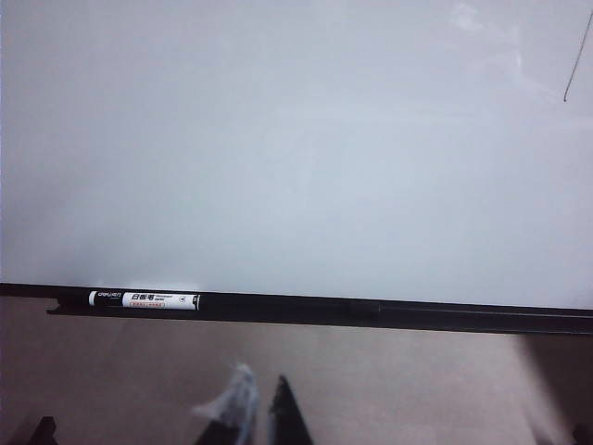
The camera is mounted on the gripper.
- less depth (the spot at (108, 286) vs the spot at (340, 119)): The spot at (340, 119)
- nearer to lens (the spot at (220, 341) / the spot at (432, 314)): The spot at (432, 314)
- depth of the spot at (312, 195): 38.8 cm
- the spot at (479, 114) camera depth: 35.0 cm
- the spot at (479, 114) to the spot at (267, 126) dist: 17.7 cm
